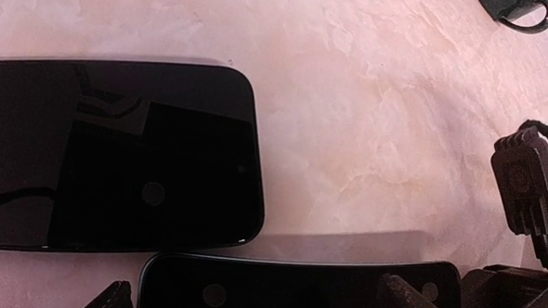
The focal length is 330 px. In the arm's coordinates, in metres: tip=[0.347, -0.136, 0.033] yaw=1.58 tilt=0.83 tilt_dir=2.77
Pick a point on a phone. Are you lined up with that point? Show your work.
Phone: at (296, 303)
Where the gripper would land, going straight down: (241, 292)
Error right in the picture: about 0.021 m
Error up in the picture: about -0.006 m
Picture right, in the arm's axes = (cos(yaw), sin(yaw)) = (cos(1.58), sin(1.58)) = (-0.009, 1.000)
Picture up, in the arm's axes = (-sin(yaw), cos(yaw)) = (-1.000, -0.009)
Move = error right * picture right + error up * picture up = 0.021 * (-0.009, 1.000) + (-0.006) * (-1.000, -0.009) = (0.006, 0.021) m
New position = tip + move = (0.347, -0.136) + (0.006, 0.021) = (0.353, -0.115) m
Distance to move = sqrt(0.006^2 + 0.021^2) = 0.022 m
Lined up (within 0.02 m)? 0.022 >= 0.02, so no
